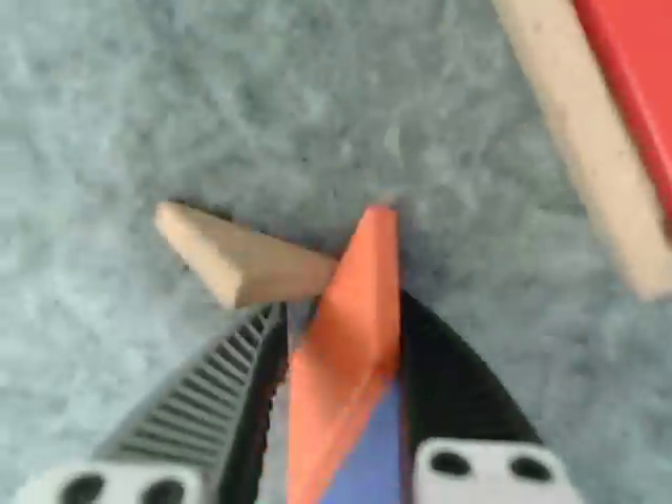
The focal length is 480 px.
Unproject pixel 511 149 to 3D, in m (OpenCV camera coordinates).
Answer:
(0.038, -0.020, 0.098)

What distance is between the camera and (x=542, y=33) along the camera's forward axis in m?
0.089

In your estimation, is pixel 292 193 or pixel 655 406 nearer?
pixel 292 193

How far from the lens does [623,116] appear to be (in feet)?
0.308

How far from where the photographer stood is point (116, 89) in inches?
3.79

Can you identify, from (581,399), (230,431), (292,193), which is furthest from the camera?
(581,399)

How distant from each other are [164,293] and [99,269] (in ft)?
0.052

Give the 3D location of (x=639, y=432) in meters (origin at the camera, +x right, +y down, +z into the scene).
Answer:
(0.085, 0.050, 0.129)

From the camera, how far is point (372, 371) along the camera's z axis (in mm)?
96

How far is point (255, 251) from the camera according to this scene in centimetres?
10.2

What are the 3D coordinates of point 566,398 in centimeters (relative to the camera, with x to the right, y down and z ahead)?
(6.3, 4.0, 12.5)

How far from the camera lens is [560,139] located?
9.9cm

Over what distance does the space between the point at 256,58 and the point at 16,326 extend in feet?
0.297

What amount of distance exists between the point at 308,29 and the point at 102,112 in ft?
0.148

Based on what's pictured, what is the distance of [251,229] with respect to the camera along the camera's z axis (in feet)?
0.353

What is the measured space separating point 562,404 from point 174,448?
0.099m

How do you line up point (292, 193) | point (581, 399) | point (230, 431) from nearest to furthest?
1. point (230, 431)
2. point (292, 193)
3. point (581, 399)

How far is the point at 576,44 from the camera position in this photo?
0.089 metres

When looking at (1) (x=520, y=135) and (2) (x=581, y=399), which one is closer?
(1) (x=520, y=135)

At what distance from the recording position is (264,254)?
0.334ft

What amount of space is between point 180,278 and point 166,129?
0.113ft

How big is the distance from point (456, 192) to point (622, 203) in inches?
1.37
